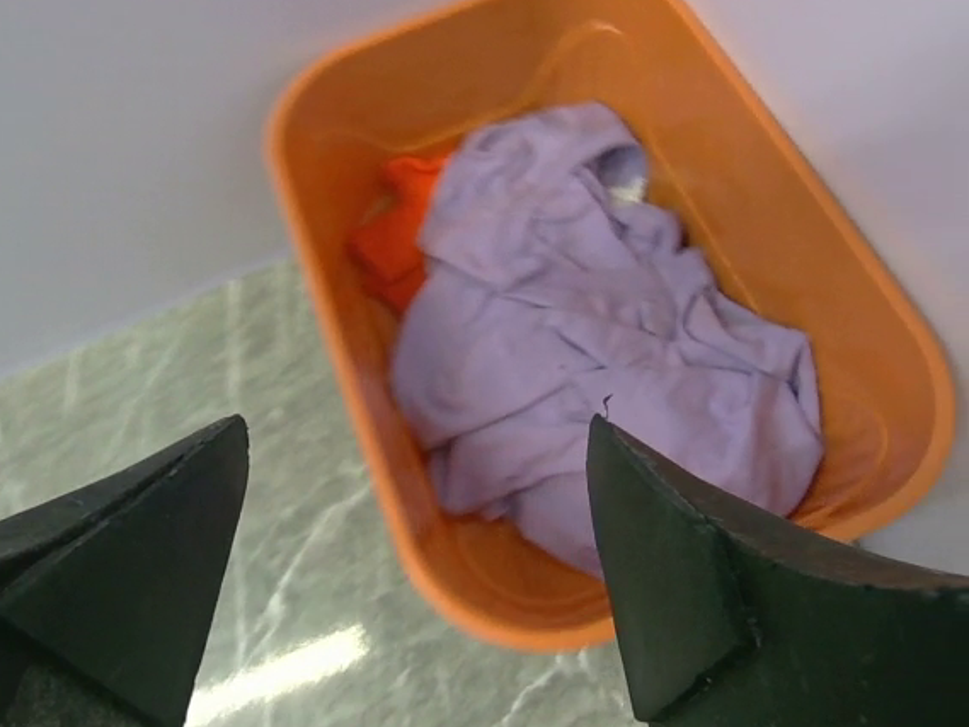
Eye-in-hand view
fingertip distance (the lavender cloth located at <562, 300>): 13 inches
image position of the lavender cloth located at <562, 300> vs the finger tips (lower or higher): higher
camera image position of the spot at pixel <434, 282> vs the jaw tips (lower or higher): higher
